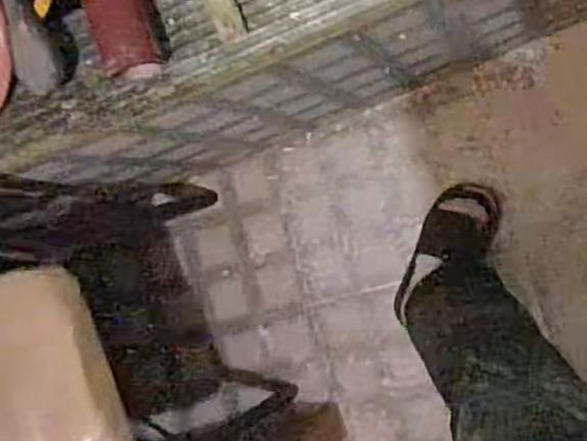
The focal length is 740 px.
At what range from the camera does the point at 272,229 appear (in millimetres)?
1372

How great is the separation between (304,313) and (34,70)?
2.272 feet

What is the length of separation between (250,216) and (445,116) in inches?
15.60

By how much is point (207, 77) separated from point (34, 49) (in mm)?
189

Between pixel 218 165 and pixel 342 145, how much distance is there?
0.227 metres

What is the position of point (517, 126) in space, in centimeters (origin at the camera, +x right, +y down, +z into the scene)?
(39.0, -16.2, 122.9)

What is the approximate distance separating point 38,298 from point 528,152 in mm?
808

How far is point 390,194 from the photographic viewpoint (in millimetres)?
1314

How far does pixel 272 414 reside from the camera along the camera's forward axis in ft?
4.319

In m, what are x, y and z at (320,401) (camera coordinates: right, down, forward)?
(0.057, 0.323, 1.364)

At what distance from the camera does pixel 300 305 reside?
1.380 metres

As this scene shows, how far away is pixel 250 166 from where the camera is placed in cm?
135.6

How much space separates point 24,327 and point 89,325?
16.7cm

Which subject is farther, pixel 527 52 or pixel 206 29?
pixel 527 52

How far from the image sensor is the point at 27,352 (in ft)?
3.718

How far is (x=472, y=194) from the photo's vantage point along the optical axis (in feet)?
4.070

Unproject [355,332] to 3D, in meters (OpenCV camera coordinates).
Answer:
(0.118, 0.200, 1.345)

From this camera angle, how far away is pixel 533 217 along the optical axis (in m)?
1.219

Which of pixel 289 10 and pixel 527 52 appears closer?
pixel 289 10

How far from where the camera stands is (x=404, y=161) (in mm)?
1304
